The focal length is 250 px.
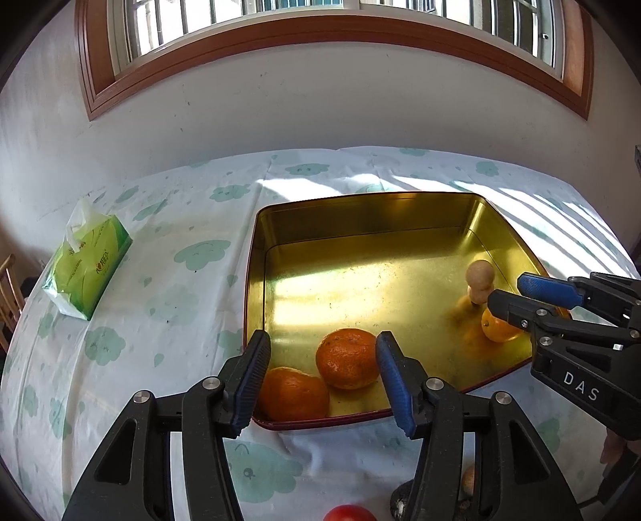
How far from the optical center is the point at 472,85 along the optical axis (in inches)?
14.72

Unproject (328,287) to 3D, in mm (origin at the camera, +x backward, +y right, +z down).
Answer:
(-210, 5, 14)

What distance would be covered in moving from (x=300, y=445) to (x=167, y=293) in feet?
0.614

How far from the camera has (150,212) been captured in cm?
32.1

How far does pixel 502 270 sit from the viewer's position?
0.207m

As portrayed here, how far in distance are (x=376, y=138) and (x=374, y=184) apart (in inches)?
10.70

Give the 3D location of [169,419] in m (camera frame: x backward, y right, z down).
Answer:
(-0.061, -0.052, 0.050)

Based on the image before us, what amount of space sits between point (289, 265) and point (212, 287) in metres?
0.076

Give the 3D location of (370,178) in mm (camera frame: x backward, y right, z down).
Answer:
(-334, 69, -134)

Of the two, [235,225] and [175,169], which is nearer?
[235,225]

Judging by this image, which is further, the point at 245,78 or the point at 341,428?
the point at 245,78

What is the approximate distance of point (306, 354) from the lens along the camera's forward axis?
0.559 feet

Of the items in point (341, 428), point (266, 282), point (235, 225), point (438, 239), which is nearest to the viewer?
point (341, 428)

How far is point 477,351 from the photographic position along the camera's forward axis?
0.524ft

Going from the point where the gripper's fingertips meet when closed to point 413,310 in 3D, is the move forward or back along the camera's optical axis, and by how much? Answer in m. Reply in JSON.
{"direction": "forward", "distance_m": 0.060}

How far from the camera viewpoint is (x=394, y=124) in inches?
18.82

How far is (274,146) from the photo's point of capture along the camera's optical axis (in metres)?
0.526

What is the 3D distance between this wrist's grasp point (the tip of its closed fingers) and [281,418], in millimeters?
51

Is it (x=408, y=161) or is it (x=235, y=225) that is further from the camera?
(x=408, y=161)

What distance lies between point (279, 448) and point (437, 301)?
0.549 feet

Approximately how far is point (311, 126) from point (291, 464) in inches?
23.00

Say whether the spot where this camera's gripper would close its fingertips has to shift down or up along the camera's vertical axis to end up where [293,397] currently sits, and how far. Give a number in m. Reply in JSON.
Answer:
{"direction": "down", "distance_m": 0.030}

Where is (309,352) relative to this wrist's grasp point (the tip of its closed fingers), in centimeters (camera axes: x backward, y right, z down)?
(-4.1, -0.9, 2.4)

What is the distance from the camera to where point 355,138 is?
511 mm

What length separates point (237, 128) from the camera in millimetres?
488

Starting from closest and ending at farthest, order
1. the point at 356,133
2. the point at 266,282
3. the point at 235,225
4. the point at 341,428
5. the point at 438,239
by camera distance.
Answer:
the point at 341,428
the point at 266,282
the point at 438,239
the point at 235,225
the point at 356,133
